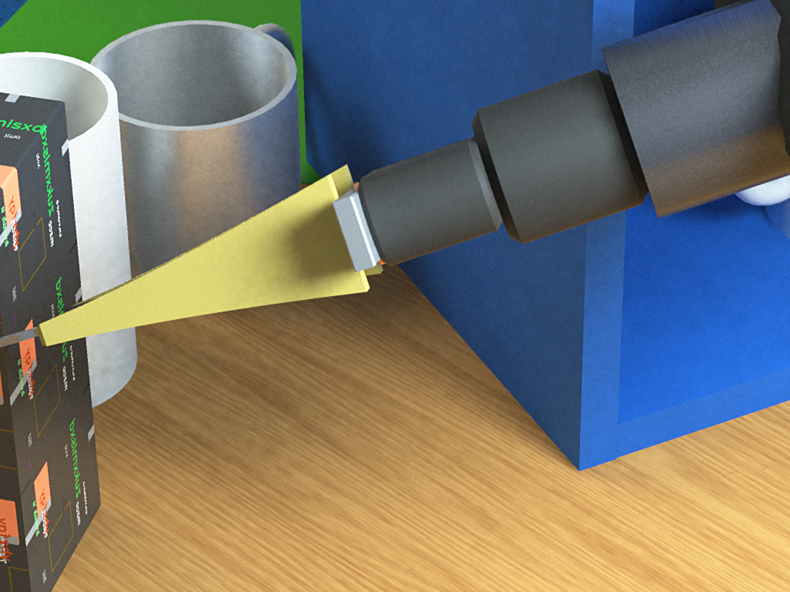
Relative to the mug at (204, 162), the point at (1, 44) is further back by 7.8 inches.
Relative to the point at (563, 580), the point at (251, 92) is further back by 6.0 inches.
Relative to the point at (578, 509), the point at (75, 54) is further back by 9.8 inches.
